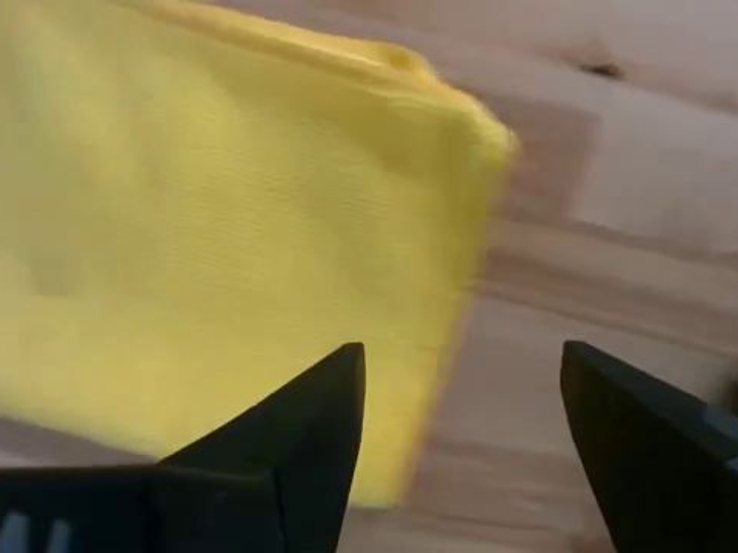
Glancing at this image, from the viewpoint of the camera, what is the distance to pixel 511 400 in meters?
0.165

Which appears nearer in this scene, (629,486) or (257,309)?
(629,486)

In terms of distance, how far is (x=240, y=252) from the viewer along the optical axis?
174mm

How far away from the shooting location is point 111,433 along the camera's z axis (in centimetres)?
18.7

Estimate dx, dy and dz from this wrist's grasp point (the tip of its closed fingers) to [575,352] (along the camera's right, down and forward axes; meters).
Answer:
(0.019, -0.003, -0.012)

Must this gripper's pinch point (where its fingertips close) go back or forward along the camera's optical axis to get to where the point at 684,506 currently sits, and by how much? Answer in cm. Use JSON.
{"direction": "back", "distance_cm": 4.7}

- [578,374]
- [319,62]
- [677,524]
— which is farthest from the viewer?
[319,62]

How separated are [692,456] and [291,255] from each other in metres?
0.134

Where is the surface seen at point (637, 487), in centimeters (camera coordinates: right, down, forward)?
(4.1, 3.2, 7.2)

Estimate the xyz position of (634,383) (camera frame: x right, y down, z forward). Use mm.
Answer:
(44, 18, 78)

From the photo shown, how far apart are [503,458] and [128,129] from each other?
0.169 m

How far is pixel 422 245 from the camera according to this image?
6.48 inches

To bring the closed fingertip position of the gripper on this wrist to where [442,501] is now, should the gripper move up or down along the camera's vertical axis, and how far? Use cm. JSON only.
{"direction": "down", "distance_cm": 6.1}

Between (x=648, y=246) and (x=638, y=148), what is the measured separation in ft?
0.105

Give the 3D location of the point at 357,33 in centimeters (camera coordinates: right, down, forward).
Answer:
(-0.3, -7.9, 16.1)

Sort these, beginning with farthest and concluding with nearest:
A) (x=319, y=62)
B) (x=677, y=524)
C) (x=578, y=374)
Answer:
1. (x=319, y=62)
2. (x=578, y=374)
3. (x=677, y=524)

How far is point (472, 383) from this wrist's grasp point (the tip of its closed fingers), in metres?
0.063

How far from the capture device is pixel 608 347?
0.521 ft

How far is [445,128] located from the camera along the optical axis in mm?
155

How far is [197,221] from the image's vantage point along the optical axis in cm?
17.5

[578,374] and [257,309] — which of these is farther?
[257,309]

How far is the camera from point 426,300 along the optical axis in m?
0.166

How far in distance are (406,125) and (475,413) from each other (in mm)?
99

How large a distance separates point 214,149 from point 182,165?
0.040 feet

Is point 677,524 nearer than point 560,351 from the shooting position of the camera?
Yes

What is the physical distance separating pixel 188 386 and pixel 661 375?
0.535 ft

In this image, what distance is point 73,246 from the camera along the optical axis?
0.182 m
